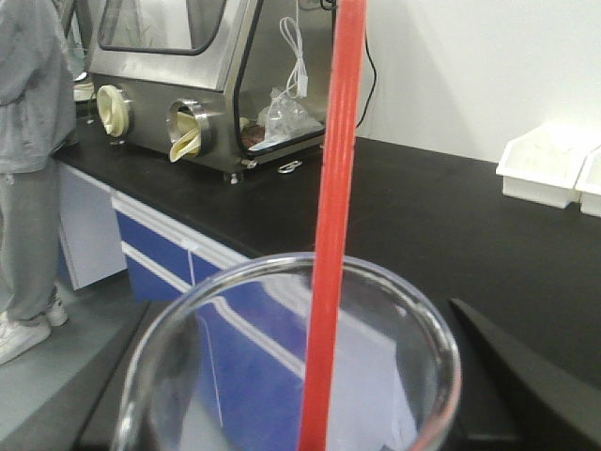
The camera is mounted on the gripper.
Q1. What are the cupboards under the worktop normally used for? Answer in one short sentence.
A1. They are used for storing things.

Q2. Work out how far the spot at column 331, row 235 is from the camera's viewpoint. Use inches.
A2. about 3.3 in

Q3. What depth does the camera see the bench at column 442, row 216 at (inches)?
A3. about 37.5 in

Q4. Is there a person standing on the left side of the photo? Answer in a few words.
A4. Yes, there is.

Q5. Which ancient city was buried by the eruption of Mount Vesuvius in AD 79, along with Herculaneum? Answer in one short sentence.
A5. The city of Pompeii was buried by the eruption.

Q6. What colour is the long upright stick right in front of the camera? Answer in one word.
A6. Red

